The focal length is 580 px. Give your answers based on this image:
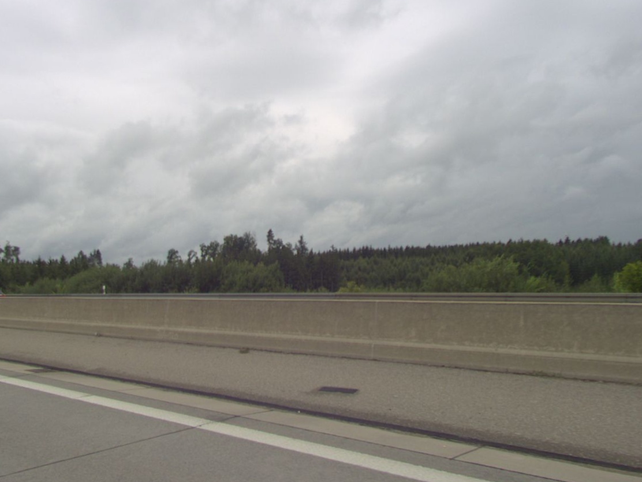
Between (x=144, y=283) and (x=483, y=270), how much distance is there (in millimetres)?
43960

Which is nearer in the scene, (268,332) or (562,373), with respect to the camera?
(562,373)

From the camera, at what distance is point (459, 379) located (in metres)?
7.52

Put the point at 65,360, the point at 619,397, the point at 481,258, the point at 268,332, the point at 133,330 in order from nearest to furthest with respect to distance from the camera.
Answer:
the point at 619,397, the point at 268,332, the point at 65,360, the point at 133,330, the point at 481,258

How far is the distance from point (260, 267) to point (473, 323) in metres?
58.2

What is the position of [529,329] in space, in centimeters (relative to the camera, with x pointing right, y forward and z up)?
(261, 764, -110)

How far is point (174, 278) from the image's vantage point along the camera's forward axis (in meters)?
72.5

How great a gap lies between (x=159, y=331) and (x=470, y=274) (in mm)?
41201

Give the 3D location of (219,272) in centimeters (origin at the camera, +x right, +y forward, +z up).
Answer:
(-1286, 7147, -386)

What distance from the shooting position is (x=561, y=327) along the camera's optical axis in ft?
24.2

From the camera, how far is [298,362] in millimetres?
9021

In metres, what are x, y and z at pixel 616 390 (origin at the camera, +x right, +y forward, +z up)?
(3.17, 6.60, -1.59)

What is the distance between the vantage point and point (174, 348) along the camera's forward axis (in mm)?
11130

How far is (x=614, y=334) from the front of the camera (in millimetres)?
7084

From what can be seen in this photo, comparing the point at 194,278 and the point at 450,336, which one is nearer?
the point at 450,336

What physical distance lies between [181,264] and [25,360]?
203 feet

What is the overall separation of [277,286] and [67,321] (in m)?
50.3

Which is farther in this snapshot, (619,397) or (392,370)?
(392,370)

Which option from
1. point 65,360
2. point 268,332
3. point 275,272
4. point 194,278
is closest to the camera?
point 268,332

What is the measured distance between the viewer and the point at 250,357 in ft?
31.6

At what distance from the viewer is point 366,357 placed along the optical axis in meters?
8.79

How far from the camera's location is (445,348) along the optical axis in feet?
26.8

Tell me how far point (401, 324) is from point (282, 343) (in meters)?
2.22
